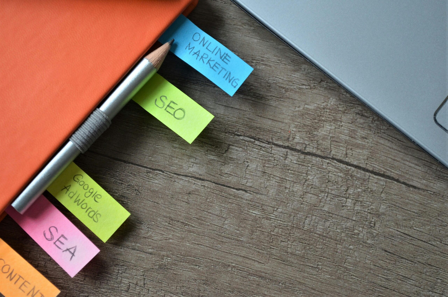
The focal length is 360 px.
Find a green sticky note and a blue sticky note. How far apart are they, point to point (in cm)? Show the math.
Green sticky note: pixel (88, 202), depth ~ 17.0 cm
Blue sticky note: pixel (207, 54), depth ~ 17.5 cm
Offset in the image plane ~ 9.0 cm
Depth offset = 17.5 - 17.0 = 0.5 cm
Distance = sqrt(offset in the image plane**2 + depth offset**2) = sqrt(9.0**2 + 0.5**2) = 9.0 cm
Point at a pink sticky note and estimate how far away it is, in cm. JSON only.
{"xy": [55, 234], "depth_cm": 16.7}
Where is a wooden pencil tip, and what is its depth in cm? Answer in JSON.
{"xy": [159, 54], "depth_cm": 16.5}
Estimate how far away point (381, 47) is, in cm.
16.5
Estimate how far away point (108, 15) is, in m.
0.168
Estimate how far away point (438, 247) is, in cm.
18.6
